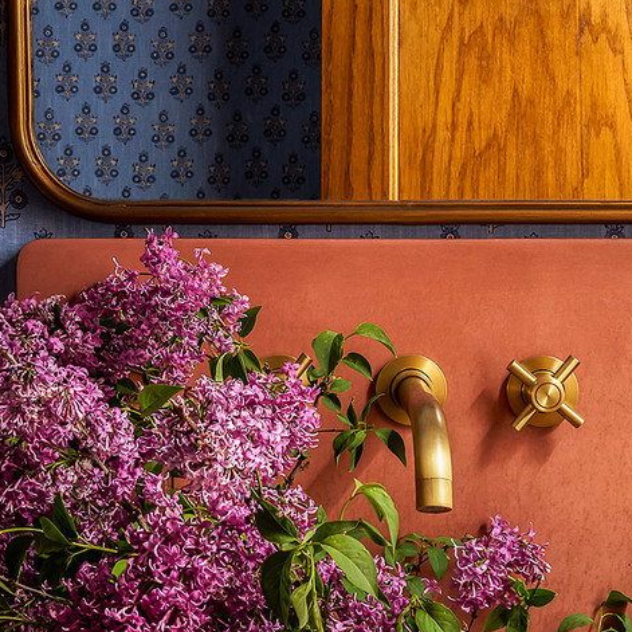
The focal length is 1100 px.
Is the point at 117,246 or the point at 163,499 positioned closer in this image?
the point at 163,499

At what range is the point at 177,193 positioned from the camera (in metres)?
0.94

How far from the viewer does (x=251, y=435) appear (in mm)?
664

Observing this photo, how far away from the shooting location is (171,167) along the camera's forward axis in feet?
3.06

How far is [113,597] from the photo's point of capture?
24.3 inches

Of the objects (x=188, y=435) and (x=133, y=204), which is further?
(x=133, y=204)

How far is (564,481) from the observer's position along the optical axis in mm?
985

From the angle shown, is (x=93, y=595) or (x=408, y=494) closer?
(x=93, y=595)

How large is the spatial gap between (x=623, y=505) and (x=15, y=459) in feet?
1.78

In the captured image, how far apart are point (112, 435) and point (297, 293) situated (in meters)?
0.32

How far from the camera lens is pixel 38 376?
0.66 meters

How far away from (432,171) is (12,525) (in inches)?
18.7

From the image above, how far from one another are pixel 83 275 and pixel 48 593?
34 cm

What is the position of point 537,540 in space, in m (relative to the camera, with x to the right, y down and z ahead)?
(0.18, 0.18, 0.99)

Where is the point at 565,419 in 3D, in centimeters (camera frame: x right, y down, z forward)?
(20, 8, 97)

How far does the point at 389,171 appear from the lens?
96 cm

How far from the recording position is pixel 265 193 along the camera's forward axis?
943mm

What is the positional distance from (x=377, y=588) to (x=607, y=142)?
448mm

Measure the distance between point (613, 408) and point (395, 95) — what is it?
12.6 inches

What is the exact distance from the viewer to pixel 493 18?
94cm

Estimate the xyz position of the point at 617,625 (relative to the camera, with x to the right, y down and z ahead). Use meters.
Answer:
(0.24, 0.25, 0.99)
